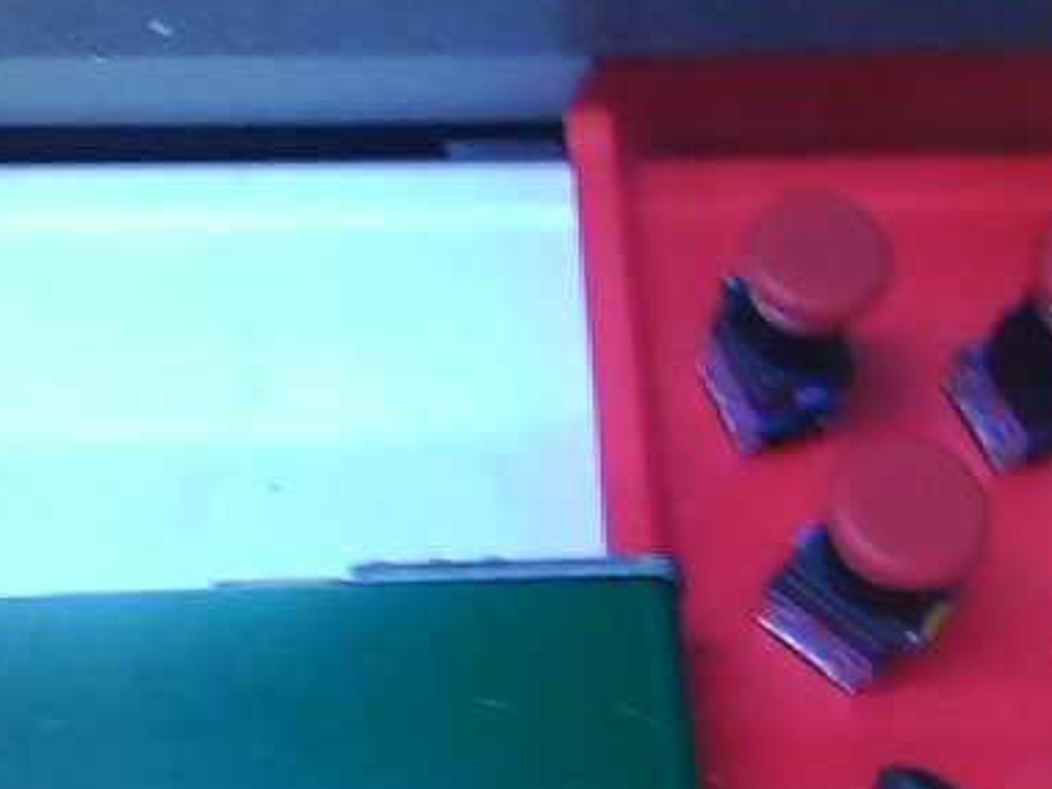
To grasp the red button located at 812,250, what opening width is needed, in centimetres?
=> 3.5 centimetres
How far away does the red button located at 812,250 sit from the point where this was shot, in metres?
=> 0.345 metres
